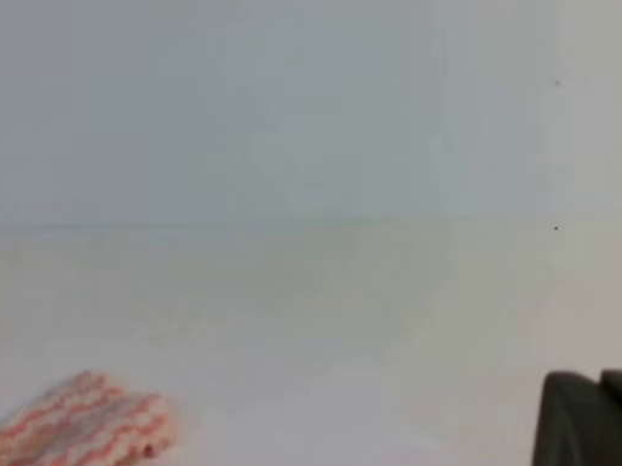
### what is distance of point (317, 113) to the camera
roughly 434 mm

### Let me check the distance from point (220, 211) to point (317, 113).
roughly 88 mm

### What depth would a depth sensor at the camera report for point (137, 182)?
roughly 457 mm

